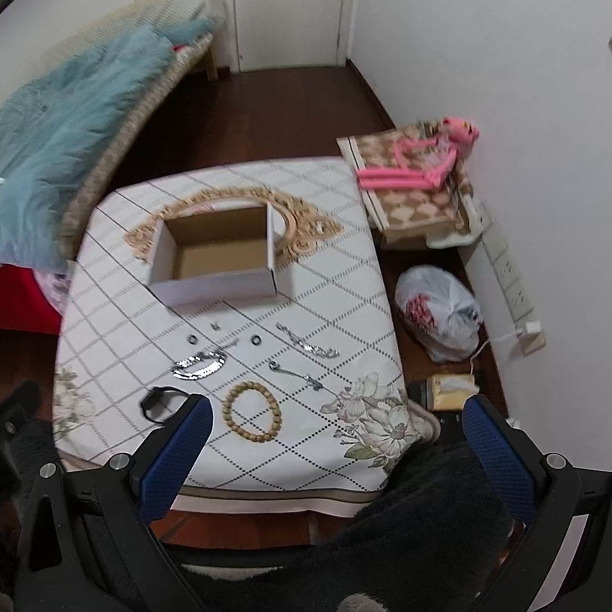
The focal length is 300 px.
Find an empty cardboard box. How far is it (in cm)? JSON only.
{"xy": [216, 261], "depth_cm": 44.7}
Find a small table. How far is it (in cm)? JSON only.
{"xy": [339, 292], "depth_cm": 44.1}
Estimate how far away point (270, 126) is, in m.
1.36
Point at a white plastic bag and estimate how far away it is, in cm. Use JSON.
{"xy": [439, 312], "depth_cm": 74.3}
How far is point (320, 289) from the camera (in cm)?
44.2
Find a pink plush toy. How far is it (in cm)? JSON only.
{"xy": [433, 178], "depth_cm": 74.8}
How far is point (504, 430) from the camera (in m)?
0.08
